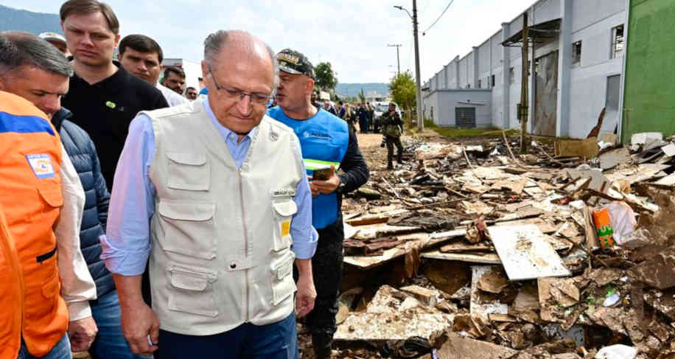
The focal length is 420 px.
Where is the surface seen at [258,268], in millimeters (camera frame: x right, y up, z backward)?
(-355, -415, -1970)

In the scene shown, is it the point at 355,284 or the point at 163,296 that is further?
the point at 355,284

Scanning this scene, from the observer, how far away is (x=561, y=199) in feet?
22.5

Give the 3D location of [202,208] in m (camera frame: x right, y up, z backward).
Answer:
(-0.56, -0.13, -1.86)

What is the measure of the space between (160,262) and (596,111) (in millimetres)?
20151

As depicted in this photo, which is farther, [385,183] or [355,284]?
[385,183]

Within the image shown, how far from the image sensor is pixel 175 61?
37.1ft

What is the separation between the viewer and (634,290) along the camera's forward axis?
3.45 metres

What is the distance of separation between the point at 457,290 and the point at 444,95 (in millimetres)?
34588

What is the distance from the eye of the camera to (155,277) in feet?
6.52

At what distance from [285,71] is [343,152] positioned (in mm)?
744

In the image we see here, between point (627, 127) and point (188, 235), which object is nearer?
point (188, 235)

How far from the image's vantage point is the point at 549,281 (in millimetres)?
3878

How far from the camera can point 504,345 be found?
346cm

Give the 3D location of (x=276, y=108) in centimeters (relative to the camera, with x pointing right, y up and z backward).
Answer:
(-46, 55, -339)

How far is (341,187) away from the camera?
3.23 m

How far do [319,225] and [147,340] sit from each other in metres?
1.52

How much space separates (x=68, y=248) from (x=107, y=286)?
839 mm

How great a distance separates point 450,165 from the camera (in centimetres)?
1264

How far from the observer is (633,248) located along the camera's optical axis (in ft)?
13.2

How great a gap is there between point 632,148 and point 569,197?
5.75 m

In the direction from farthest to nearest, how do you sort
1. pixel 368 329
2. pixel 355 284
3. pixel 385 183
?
pixel 385 183 → pixel 355 284 → pixel 368 329

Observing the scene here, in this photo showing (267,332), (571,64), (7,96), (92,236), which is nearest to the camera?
(7,96)
